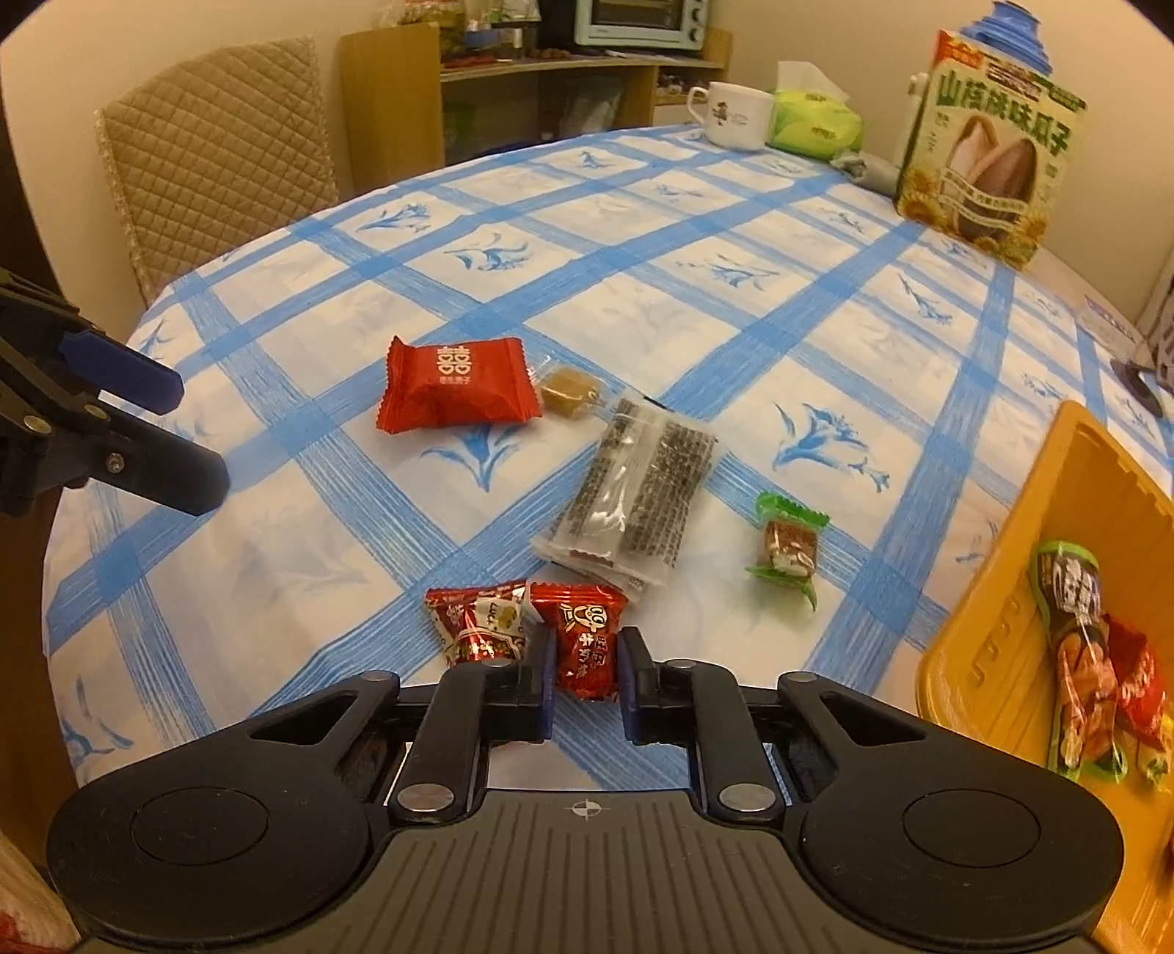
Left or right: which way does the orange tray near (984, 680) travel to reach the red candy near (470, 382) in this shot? left
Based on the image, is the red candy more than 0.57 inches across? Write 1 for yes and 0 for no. 1
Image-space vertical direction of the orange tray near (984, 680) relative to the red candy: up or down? down
